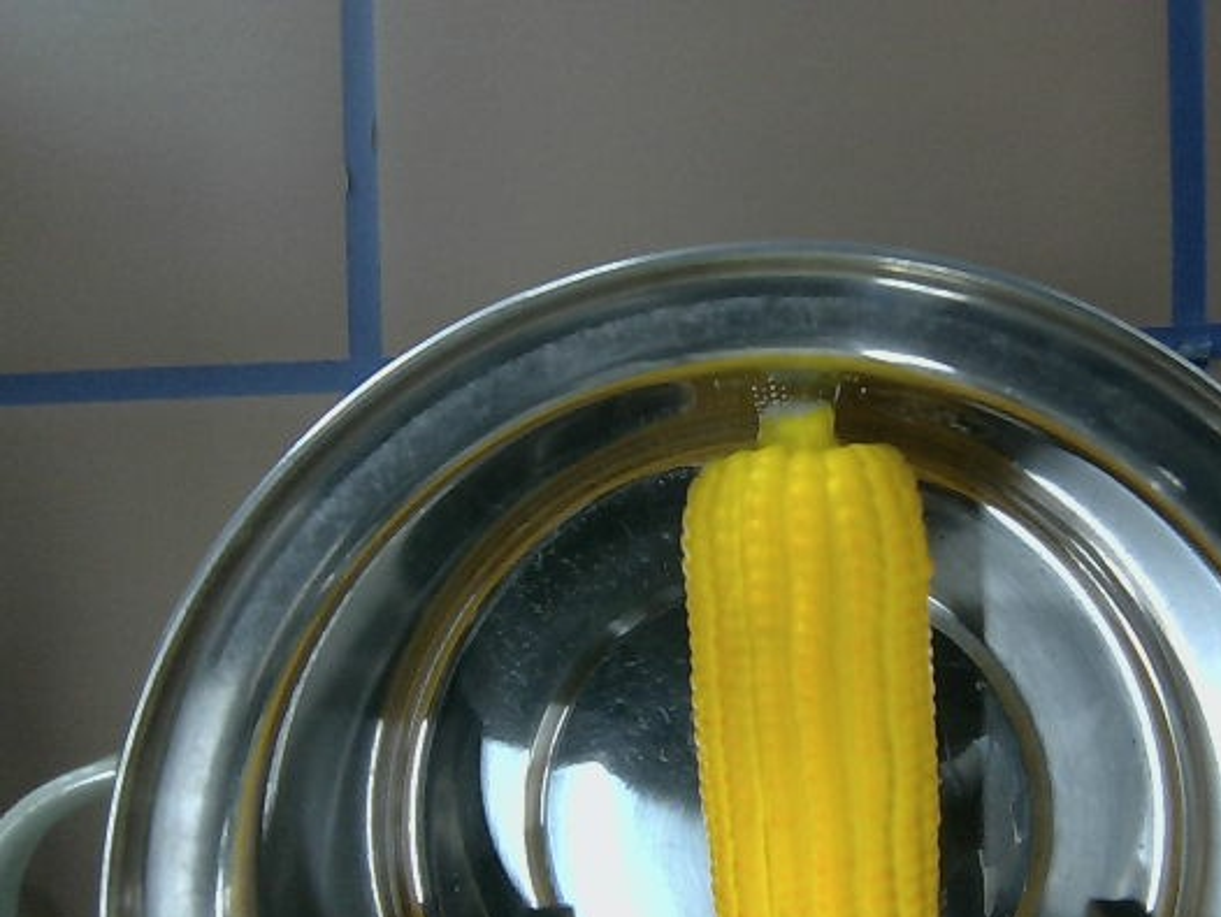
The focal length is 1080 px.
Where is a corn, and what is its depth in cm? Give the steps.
Location: (802, 539)
Edges: (702, 765), (934, 758)
Size in pixels = √((934 − 702)² + (765 − 758)²) = 232 px
Real size ≈ 5.0 cm
Distance = focal length × real size / size in pixels = 1080 × 5.0 / 232 = 23.3 cm
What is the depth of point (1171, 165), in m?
0.314
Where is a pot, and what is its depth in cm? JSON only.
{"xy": [409, 732], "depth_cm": 26.3}
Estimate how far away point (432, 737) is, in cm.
26.9
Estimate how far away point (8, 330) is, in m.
0.327
